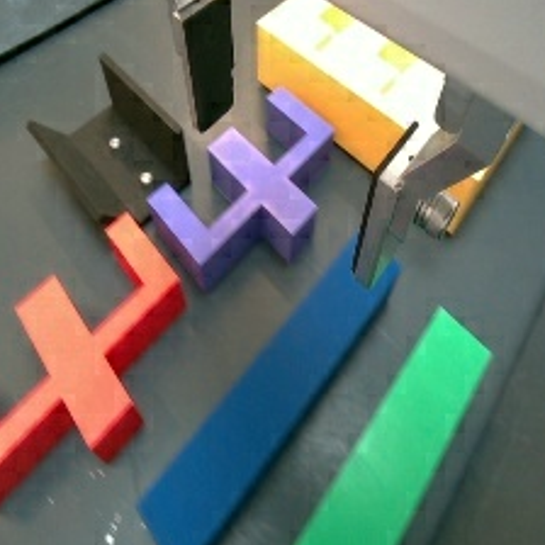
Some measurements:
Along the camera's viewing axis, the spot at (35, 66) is 41.8 centimeters out.
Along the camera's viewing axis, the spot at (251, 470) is 21.0 centimeters out.
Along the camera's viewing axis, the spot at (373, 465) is 21.2 centimeters out.
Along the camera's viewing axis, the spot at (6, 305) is 29.1 centimeters out.
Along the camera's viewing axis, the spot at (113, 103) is 37.5 centimeters out.
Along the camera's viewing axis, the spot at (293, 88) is 37.4 centimeters out.
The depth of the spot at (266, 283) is 30.4 centimeters.
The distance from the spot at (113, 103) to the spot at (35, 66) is 12.7 centimeters.
